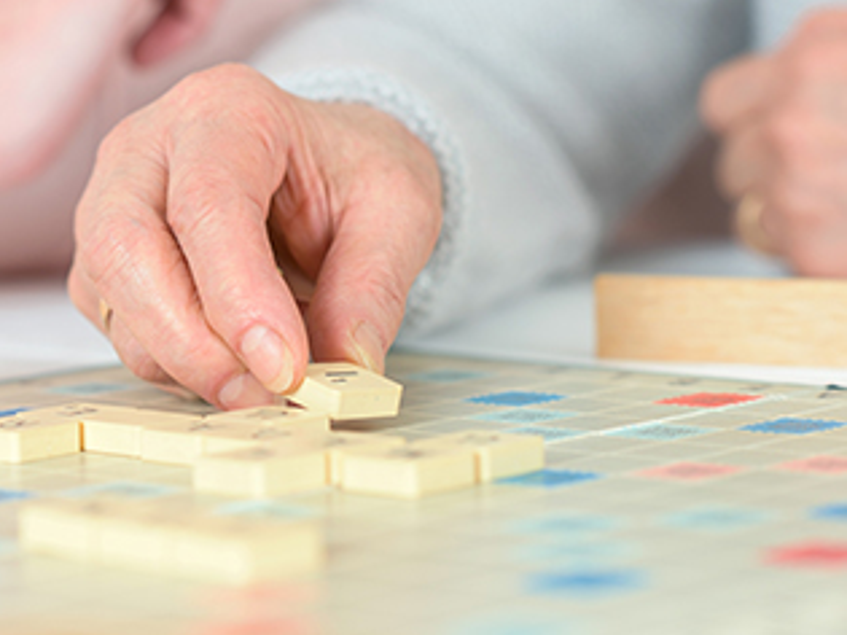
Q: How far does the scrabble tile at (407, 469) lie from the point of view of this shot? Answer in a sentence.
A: The depth is 13.9 in.
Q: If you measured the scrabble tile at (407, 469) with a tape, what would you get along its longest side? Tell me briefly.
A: Estimated 0.8 in.
